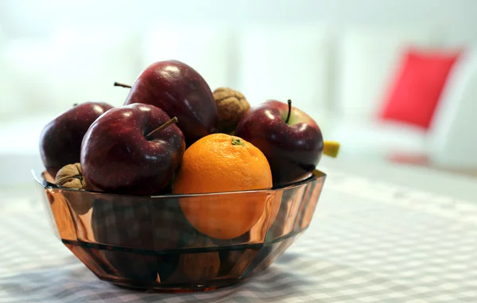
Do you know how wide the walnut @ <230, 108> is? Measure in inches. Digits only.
1.5
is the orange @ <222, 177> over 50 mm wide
Yes.
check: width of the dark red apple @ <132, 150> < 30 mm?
No.
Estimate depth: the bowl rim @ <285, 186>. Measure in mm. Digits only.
652
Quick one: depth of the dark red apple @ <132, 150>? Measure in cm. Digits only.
61.8
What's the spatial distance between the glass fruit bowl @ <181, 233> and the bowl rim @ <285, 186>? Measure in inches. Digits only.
3.4
